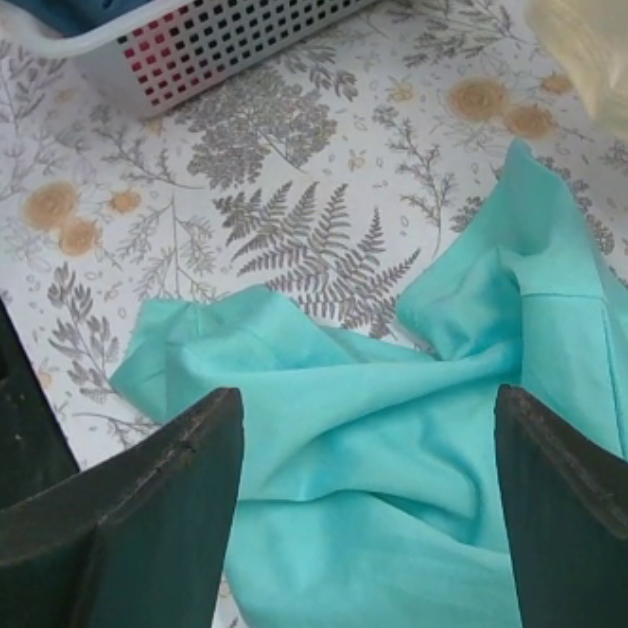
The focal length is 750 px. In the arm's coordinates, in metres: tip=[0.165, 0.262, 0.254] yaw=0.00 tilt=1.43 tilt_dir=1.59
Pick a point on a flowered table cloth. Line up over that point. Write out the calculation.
Flowered table cloth: pixel (360, 144)
Spot straight below the gripper: (439, 590)
Error right in the picture ≈ -0.044 m
Error up in the picture ≈ 0.296 m
Picture right, in the arm's axes = (cos(yaw), sin(yaw)) = (cos(0.00), sin(0.00)) = (1.000, 0.000)
Picture up, in the arm's axes = (-sin(yaw), cos(yaw)) = (0.000, 1.000)
Move = error right * picture right + error up * picture up = -0.044 * (1.000, 0.000) + 0.296 * (0.000, 1.000) = (-0.044, 0.296) m
Goal = tip + move = (0.165, 0.262) + (-0.044, 0.296) = (0.121, 0.558) m
Length of the move = sqrt((-0.044)^2 + 0.296^2) = 0.299 m
Already lined up (within 0.02 m)? 0.299 >= 0.02, so no
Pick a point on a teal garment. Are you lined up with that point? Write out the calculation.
Teal garment: pixel (367, 557)
Spot straight below the gripper: (439, 590)
Error right in the picture ≈ -0.031 m
Error up in the picture ≈ 0.017 m
Picture right, in the arm's axes = (cos(yaw), sin(yaw)) = (cos(0.00), sin(0.00)) = (1.000, 0.000)
Picture up, in the arm's axes = (-sin(yaw), cos(yaw)) = (0.000, 1.000)
Move = error right * picture right + error up * picture up = -0.031 * (1.000, 0.000) + 0.017 * (0.000, 1.000) = (-0.031, 0.017) m
Goal = tip + move = (0.165, 0.262) + (-0.031, 0.017) = (0.134, 0.279) m
Length of the move = sqrt((-0.031)^2 + 0.017^2) = 0.035 m
Lined up (within 0.02 m)? 0.035 >= 0.02, so no
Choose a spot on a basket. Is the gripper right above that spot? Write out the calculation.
Basket: pixel (150, 59)
Spot straight below the gripper: (439, 590)
Error right in the picture ≈ -0.169 m
Error up in the picture ≈ 0.321 m
Picture right, in the arm's axes = (cos(yaw), sin(yaw)) = (cos(0.00), sin(0.00)) = (1.000, 0.000)
Picture up, in the arm's axes = (-sin(yaw), cos(yaw)) = (0.000, 1.000)
Move = error right * picture right + error up * picture up = -0.169 * (1.000, 0.000) + 0.321 * (0.000, 1.000) = (-0.169, 0.321) m
Goal = tip + move = (0.165, 0.262) + (-0.169, 0.321) = (-0.004, 0.583) m
Length of the move = sqrt((-0.169)^2 + 0.321^2) = 0.363 m
Lined up (within 0.02 m)? 0.363 >= 0.02, so no
